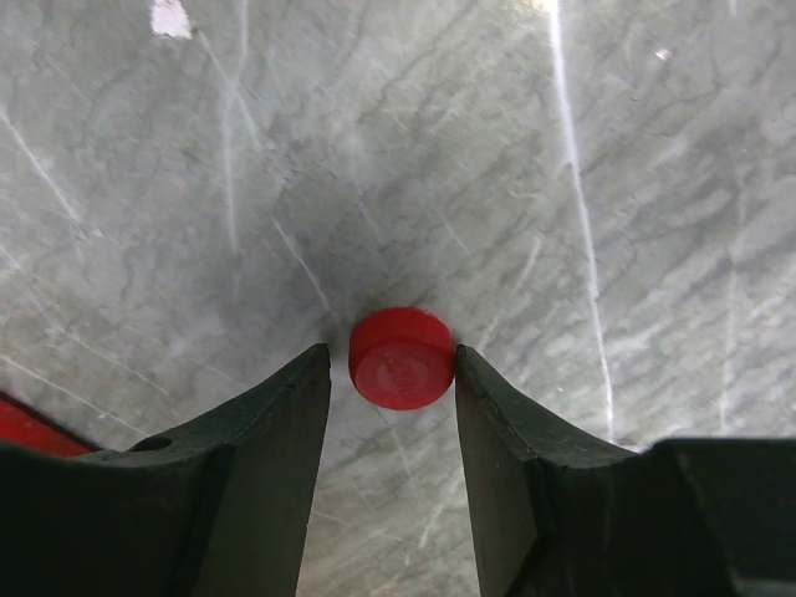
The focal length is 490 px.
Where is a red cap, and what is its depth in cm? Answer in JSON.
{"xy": [401, 358], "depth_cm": 13.9}
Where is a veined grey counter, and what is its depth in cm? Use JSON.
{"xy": [597, 149], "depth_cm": 12.0}
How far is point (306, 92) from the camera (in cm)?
11.1
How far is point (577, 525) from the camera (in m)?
0.05
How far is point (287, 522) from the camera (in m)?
0.10
